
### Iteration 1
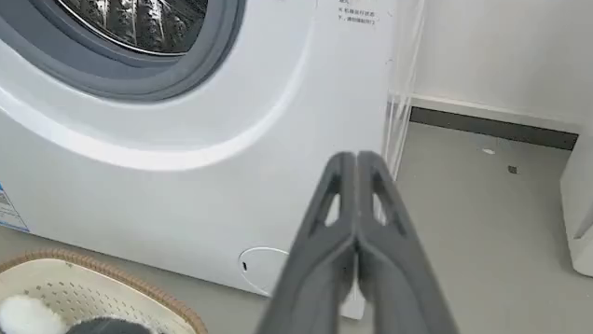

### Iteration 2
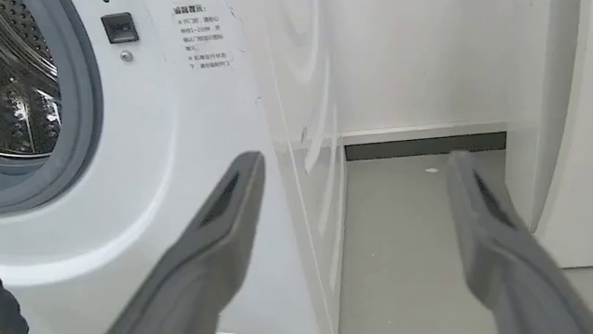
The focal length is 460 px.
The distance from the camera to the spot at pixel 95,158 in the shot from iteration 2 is 433 millimetres.
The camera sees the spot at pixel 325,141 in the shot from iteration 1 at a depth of 435 millimetres.
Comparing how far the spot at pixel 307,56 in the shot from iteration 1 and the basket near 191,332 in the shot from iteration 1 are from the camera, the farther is the basket near 191,332 in the shot from iteration 1.
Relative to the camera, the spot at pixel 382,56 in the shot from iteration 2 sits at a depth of 851 millimetres.
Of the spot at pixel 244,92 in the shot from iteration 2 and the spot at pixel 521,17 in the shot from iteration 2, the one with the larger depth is the spot at pixel 521,17 in the shot from iteration 2.
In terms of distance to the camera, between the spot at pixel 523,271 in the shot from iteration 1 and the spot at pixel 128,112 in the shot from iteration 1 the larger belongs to the spot at pixel 523,271 in the shot from iteration 1.
